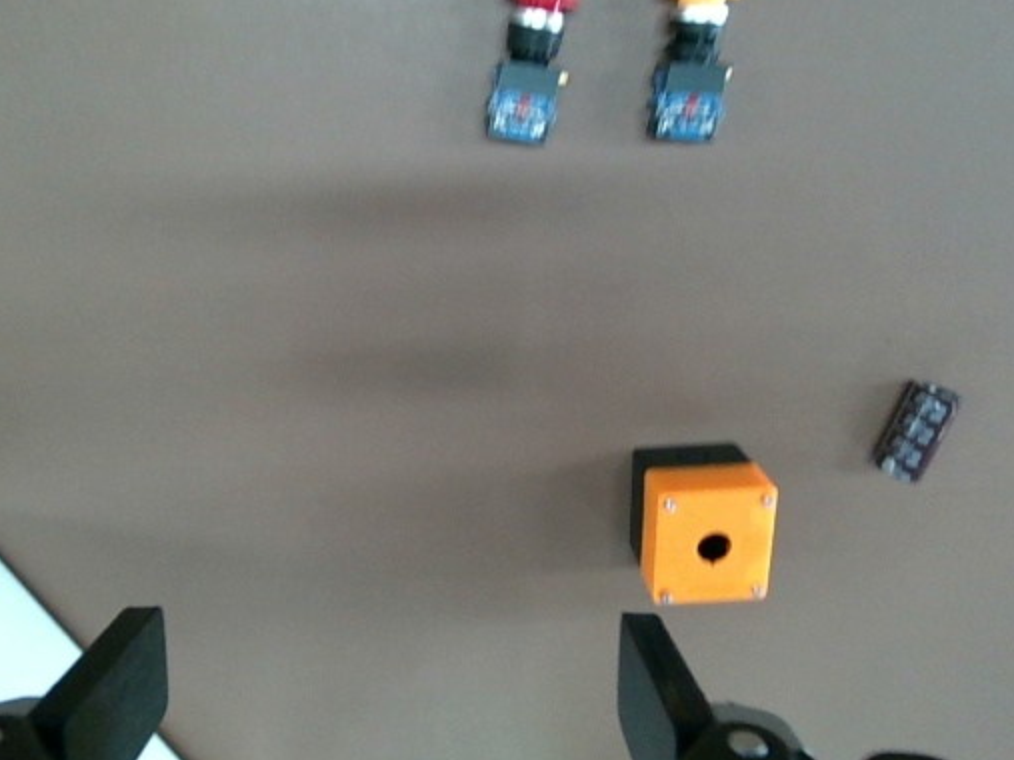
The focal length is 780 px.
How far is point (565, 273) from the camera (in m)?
0.474
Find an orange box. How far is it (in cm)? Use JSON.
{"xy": [707, 503], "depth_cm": 46.2}
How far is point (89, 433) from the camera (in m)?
0.501
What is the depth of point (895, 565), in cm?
55.2
